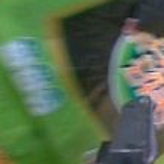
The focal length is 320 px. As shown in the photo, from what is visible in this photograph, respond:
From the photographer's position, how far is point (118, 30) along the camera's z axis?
141mm

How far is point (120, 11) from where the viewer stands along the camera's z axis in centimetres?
13.8

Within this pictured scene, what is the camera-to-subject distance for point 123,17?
0.139m

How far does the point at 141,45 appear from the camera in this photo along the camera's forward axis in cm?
14.6

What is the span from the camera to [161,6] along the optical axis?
130mm

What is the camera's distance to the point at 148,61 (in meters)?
0.150

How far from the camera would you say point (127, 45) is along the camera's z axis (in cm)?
14.5
